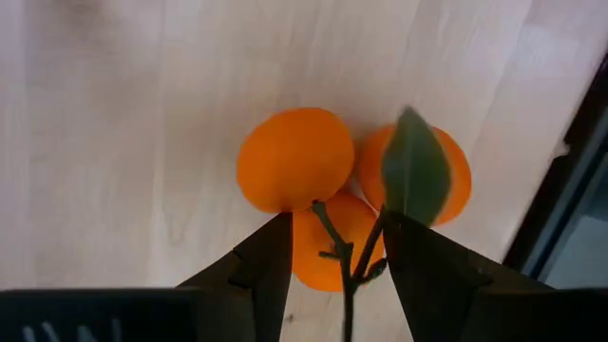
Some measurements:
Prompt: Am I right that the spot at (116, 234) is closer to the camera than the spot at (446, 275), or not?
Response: Nope.

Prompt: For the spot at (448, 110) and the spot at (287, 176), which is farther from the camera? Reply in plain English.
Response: The spot at (448, 110) is deeper.

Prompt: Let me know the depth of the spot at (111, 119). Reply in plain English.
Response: Close to 0.125 m.

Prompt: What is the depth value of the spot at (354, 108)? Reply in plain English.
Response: I'd say 0.140 m.

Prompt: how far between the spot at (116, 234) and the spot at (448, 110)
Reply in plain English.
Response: approx 0.167 m

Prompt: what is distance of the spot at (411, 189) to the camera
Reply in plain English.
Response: Looks like 0.103 m.

